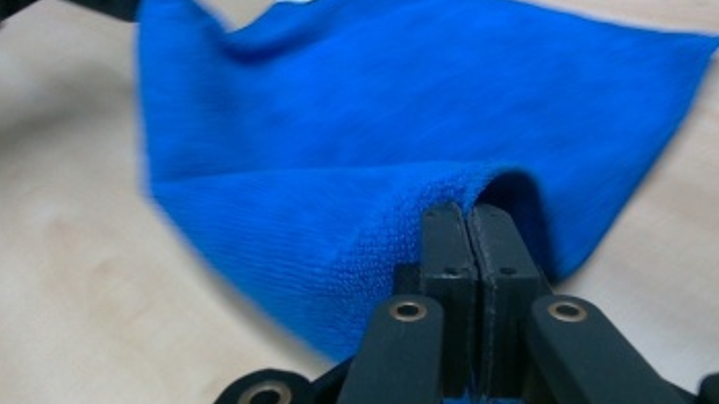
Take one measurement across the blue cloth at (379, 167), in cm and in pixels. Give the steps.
Real size ~ 21.3 cm
Opposite edges: (147, 134), (622, 202)
Size in pixels = sqrt((622 - 147)**2 + (202 - 134)**2) = 480 px
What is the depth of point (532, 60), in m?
0.228
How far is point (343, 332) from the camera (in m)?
0.129
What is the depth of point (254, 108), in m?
0.255
